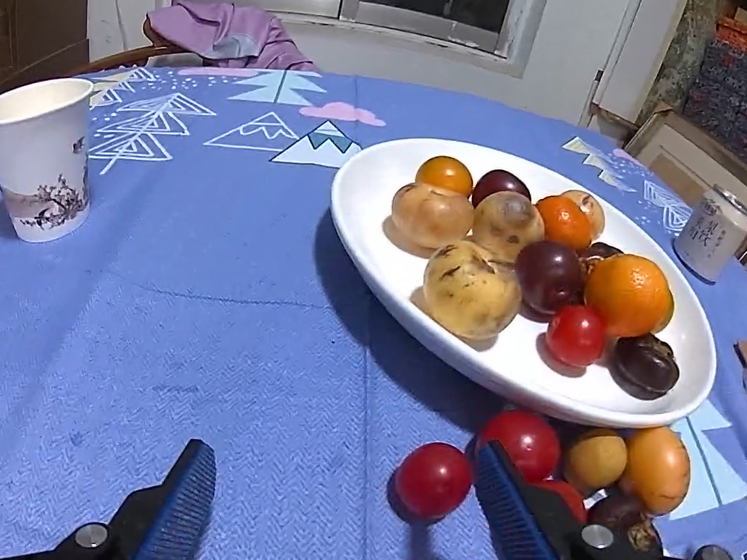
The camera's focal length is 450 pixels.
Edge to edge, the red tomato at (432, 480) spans 0.026 metres.
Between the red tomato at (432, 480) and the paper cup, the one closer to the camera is the red tomato.
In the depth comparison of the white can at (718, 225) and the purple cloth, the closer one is the white can.
